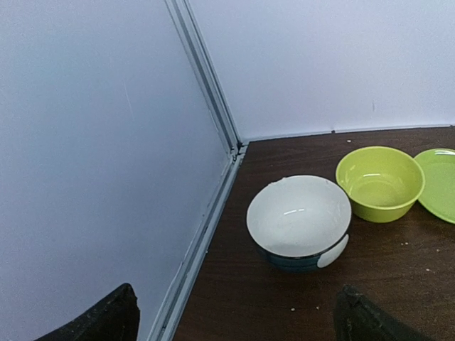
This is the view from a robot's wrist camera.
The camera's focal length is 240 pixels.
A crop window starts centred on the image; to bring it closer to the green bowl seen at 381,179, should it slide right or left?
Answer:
Right
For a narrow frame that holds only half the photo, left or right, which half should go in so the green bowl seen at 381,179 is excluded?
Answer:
Left
